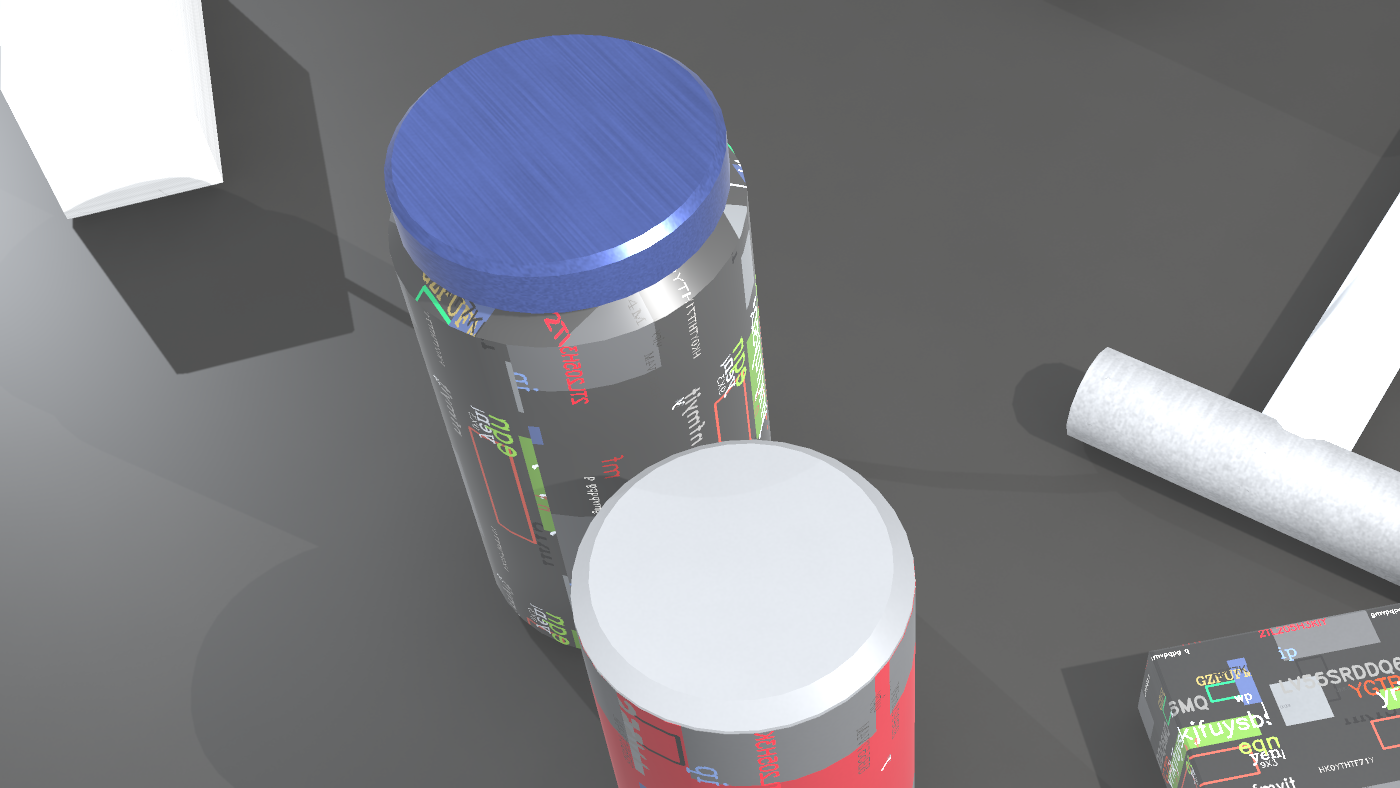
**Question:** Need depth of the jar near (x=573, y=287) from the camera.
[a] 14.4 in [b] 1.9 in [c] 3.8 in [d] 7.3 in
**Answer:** [a] 14.4 in

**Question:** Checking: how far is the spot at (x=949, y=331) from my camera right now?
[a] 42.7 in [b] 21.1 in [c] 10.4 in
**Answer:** [b] 21.1 in

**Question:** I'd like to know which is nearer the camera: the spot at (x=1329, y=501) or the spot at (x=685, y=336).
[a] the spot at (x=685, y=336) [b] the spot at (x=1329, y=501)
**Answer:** [a] the spot at (x=685, y=336)

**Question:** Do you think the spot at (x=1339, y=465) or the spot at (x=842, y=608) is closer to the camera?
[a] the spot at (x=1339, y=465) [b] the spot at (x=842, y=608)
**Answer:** [b] the spot at (x=842, y=608)

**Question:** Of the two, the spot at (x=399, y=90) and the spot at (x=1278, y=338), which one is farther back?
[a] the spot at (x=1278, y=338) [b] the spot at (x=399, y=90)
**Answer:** [b] the spot at (x=399, y=90)

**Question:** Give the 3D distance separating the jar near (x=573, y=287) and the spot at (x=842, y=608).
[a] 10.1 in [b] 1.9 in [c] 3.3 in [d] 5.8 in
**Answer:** [c] 3.3 in

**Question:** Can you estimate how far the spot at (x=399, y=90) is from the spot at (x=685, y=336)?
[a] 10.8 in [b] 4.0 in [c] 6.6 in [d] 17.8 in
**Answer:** [a] 10.8 in

